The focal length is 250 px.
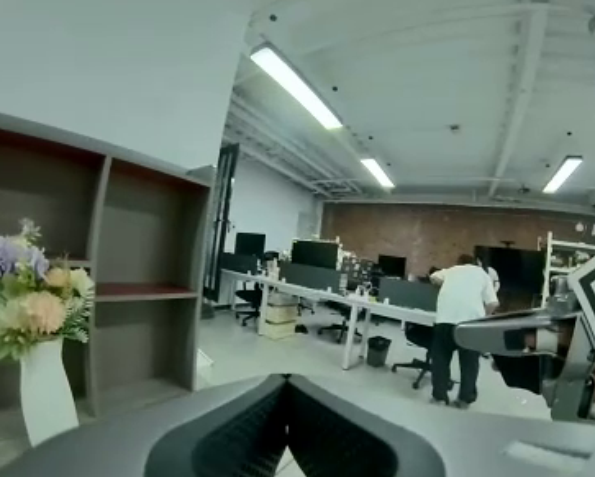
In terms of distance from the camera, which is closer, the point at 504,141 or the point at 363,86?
the point at 363,86

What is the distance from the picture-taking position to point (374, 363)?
2.49 meters

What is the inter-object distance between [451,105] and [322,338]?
324.3 cm

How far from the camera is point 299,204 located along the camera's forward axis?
17.245 feet

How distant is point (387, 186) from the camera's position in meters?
4.12

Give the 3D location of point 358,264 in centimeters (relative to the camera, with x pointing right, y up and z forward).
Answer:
(67.4, -28.8, 269.1)

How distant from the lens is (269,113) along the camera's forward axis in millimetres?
2913

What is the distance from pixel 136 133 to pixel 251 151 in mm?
3530

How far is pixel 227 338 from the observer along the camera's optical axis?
9.071 ft

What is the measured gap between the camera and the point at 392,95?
232.8 centimetres

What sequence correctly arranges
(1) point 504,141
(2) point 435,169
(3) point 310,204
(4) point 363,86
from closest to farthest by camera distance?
(4) point 363,86
(1) point 504,141
(2) point 435,169
(3) point 310,204

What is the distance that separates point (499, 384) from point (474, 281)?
5.348 feet

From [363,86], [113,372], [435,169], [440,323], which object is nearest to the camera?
[113,372]

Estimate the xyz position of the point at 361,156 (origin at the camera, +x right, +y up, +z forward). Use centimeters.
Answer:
(90.7, 116.6, 338.6)

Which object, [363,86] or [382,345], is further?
[382,345]

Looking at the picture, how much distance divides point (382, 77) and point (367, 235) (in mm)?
3384

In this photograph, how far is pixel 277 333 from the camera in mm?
3038

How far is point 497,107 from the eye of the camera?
200.5cm

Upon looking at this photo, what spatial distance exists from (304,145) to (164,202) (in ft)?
10.89

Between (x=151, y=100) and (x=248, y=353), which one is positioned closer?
(x=151, y=100)

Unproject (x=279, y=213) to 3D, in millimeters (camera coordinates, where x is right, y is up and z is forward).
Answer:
(-349, 482, 4775)

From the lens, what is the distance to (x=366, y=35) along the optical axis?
1615mm

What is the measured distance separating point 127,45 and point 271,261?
2912 millimetres
